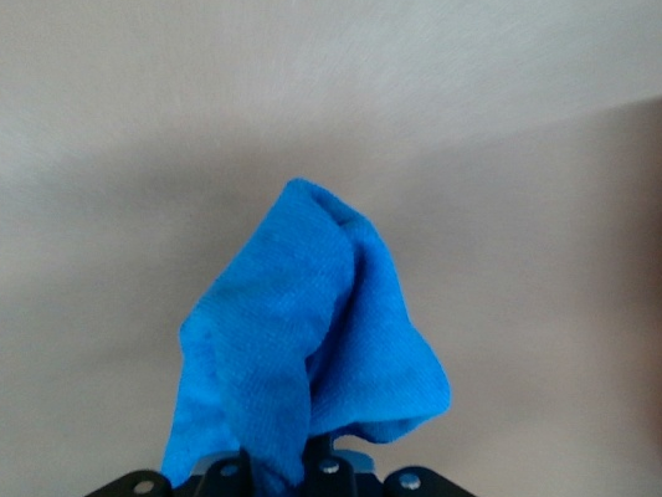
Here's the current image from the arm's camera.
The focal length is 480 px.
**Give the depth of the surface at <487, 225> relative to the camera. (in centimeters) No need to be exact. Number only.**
21

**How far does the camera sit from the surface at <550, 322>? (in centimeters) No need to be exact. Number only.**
22

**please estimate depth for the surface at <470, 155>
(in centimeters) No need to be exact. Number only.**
20

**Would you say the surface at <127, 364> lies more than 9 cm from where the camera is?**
yes

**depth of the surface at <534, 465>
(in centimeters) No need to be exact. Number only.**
24

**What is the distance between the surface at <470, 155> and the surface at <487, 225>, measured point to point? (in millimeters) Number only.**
31

